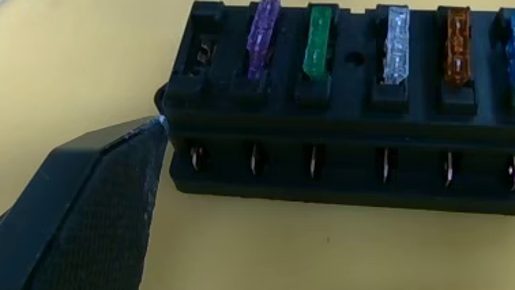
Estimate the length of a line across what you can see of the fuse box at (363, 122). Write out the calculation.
Actual size ≈ 4.9 cm
Opposite edges: (359, 203), (371, 9)
Size in pixels = sqrt((371 - 359)^2 + (203 - 9)^2) = 194 px
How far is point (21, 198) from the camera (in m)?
0.067
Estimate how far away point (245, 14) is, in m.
0.140
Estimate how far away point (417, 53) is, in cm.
12.9
